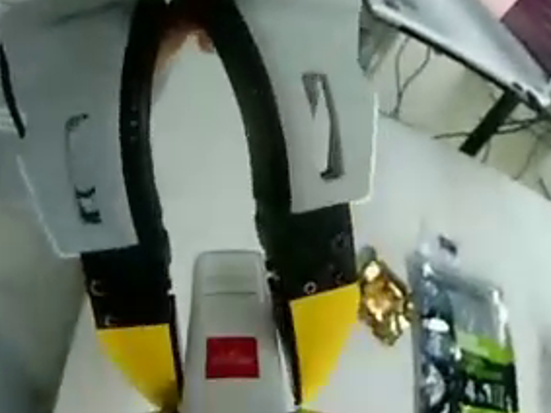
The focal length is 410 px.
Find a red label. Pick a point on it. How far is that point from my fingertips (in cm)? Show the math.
Where the fingertips would meet: at (273, 401), depth ~ 12.8 cm
Red label: at (232, 357), depth ~ 11.5 cm
Forward = object depth - fingertip depth = 11.5 - 12.8 = -1.3 cm
Right of the fingertips ~ -1.3 cm
Down from the fingertips ~ -2.0 cm
Total distance = sqrt(forward**2 + right**2 + down**2) = sqrt((-1.3)**2 + (-1.3)**2 + (-2.0)**2) = 2.7 cm
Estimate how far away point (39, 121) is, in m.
0.086
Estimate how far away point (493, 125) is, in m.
0.597
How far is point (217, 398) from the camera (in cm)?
10.4
